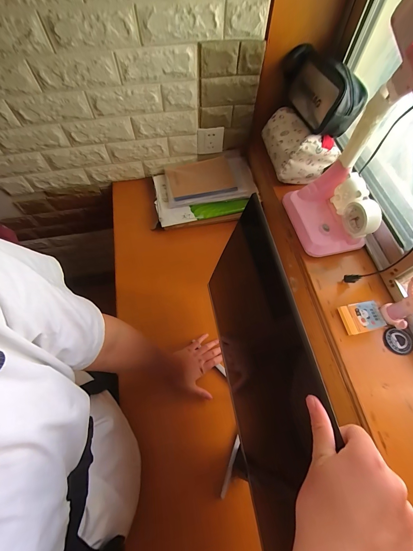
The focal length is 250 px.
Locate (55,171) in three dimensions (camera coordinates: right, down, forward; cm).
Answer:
(-50.2, -34.8, 84.1)

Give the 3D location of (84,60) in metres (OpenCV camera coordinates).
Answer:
(-0.290, -0.509, 0.597)

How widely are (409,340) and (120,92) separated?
36.12 inches

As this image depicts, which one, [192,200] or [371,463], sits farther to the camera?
[192,200]

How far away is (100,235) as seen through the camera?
45.33 inches

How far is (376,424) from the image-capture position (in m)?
0.481

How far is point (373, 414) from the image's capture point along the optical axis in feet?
1.607

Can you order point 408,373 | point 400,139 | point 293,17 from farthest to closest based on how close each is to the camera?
point 400,139
point 293,17
point 408,373

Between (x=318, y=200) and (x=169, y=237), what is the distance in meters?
0.436

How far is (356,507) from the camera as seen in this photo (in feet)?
0.612

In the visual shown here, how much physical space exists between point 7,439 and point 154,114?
0.791m

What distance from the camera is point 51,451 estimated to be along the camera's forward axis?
22.6 cm

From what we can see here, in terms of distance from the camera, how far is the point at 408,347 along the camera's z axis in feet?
1.750

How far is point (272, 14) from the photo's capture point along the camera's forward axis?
0.572 meters

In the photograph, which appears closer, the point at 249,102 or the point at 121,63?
the point at 121,63

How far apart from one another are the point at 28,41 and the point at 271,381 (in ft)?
3.052

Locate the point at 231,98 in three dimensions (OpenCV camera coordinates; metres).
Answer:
(0.072, -0.514, 0.732)

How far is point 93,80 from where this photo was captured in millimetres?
626

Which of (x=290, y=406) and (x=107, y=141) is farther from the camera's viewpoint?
(x=107, y=141)

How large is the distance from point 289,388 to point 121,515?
388 millimetres

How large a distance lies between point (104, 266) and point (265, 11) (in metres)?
1.121

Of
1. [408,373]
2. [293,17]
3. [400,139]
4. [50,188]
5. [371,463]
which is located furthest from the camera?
[50,188]

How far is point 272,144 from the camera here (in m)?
0.709
